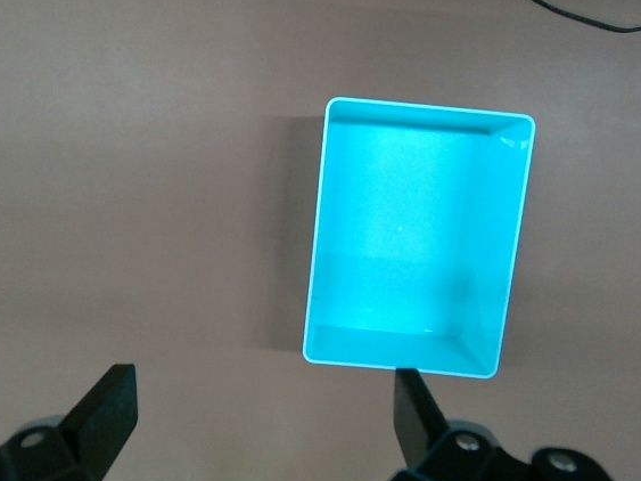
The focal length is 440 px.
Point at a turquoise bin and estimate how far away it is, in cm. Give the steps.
Pixel: (424, 181)
Edge pixels: (315, 228), (516, 247)
Size in pixels = √((516 - 315)² + (247 - 228)²) = 202 px
Actual size ≈ 25.8 cm
Distance from the camera = focal length · actual size / size in pixels = 440 · 25.8 / 202 = 56.2 cm
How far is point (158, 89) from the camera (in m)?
0.607
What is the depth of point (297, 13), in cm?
59.2
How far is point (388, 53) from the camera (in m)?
0.595
